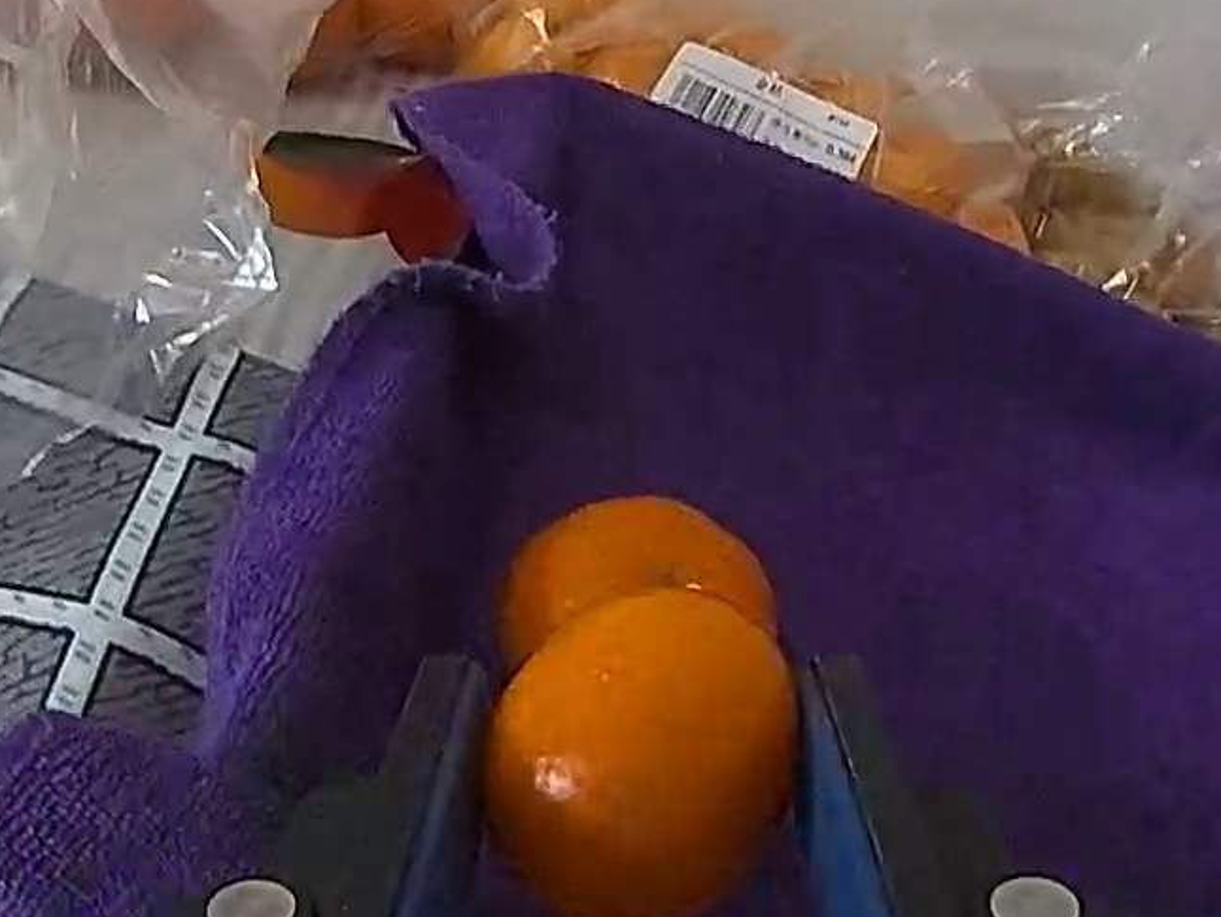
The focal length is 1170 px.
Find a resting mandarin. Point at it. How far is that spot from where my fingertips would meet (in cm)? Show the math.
Where the fingertips would meet: pixel (634, 697), depth ~ 13.1 cm
Resting mandarin: pixel (609, 553), depth ~ 16.3 cm
Forward = object depth - fingertip depth = 16.3 - 13.1 = 3.2 cm
Right of the fingertips ~ -0.4 cm
Down from the fingertips ~ -1.2 cm
Straight-line distance = sqrt(forward**2 + right**2 + down**2) = sqrt(3.2**2 + (-0.4)**2 + (-1.2)**2) = 3.4 cm
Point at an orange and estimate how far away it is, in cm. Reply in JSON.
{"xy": [641, 755], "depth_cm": 9.9}
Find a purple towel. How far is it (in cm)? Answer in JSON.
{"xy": [1036, 481], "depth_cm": 26.1}
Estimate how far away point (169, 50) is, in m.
0.20
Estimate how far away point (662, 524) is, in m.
0.17
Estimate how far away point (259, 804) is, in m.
0.11
